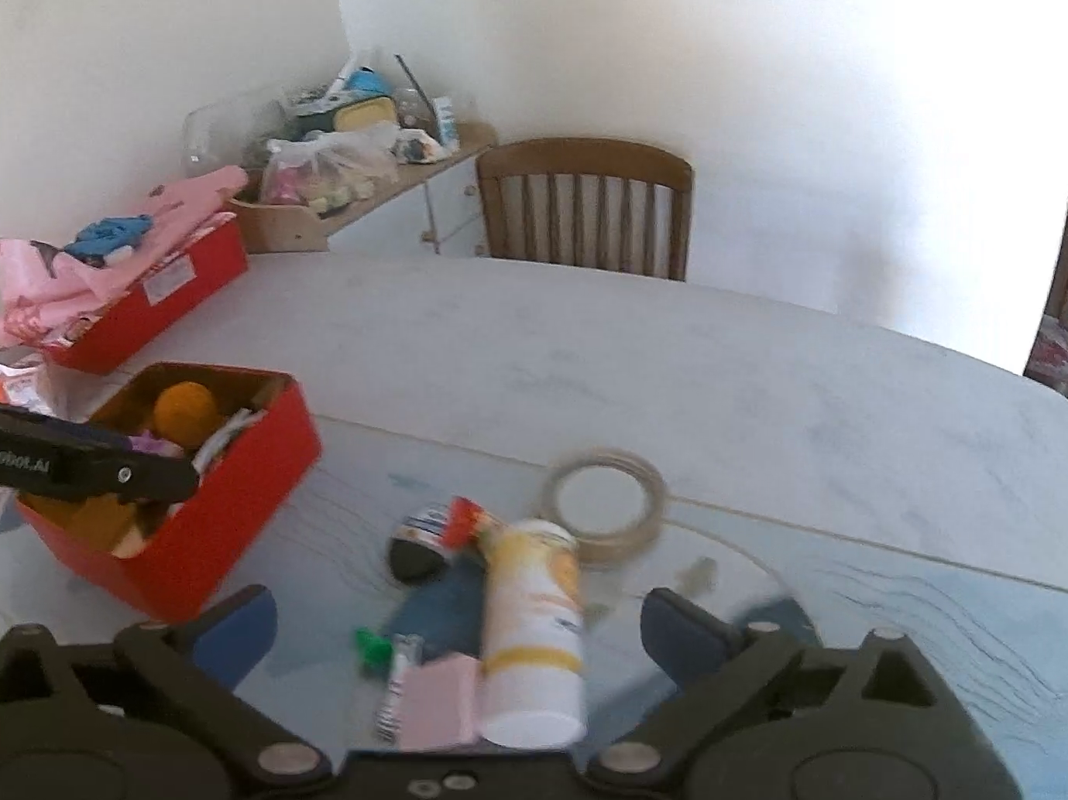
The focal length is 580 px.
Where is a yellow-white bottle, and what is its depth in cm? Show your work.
Pixel: (535, 613)
Edges: (483, 634), (581, 634)
Span in the image = 581 - 483 = 98 px
Physical span ≈ 4.3 cm
Distance = focal length · physical span / span in the image = 580 · 4.3 / 98 = 25.4 cm
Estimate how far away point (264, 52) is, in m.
0.90
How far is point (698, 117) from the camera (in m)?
0.91
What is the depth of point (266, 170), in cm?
77.6
